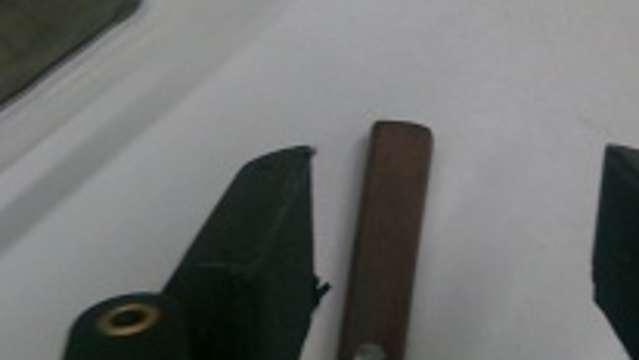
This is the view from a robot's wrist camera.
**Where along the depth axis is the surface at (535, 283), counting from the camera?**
6.2in

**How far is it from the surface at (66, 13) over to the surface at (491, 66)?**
4.6in

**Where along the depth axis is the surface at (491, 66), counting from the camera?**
7.6in

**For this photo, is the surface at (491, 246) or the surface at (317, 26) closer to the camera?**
The surface at (491, 246)

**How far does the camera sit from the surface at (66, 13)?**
7.1in

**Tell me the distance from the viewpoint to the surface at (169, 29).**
7.8in

